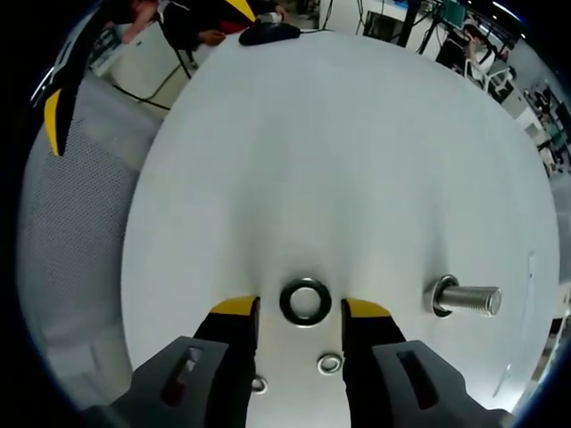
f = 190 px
The range from the camera to point (394,144) is 152 millimeters.
Taking depth into account, the large dark washer at (306,301) and point (324,335) are 29 millimeters apart.
Of the pair the large dark washer at (306,301) and point (392,135), the one farther out is point (392,135).
The distance between the lens and point (324,335) is 113 millimeters.
The distance from the camera to point (245,224) is 135 millimeters.
Between point (370,148) and point (303,266), the nearer to the camera turns out to be point (303,266).
The camera is separated from point (178,216) by 139 millimeters.
